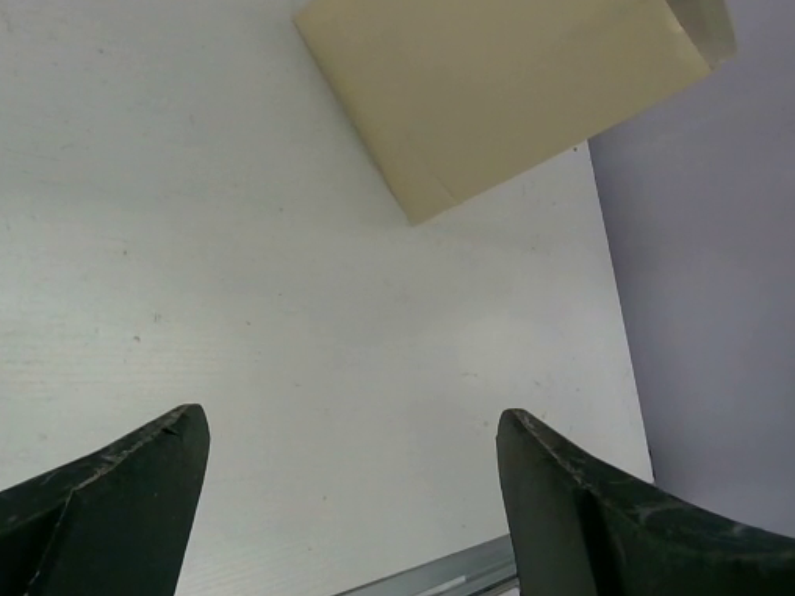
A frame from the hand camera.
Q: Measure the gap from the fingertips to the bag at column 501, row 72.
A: Roughly 38.2 cm.
